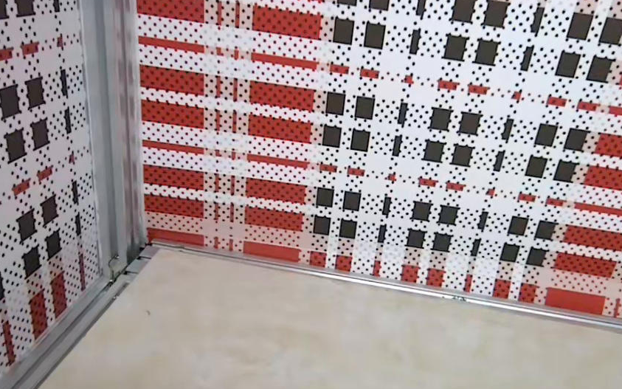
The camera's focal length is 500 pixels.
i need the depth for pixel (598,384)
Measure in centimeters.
about 41.7 cm
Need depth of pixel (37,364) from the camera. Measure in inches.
about 16.4 in
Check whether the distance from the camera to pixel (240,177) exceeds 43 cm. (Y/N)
Y
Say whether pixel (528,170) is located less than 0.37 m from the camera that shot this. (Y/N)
N
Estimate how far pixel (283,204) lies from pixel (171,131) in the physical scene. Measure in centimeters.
about 14.4 cm
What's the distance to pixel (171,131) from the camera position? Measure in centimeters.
about 55.0 cm
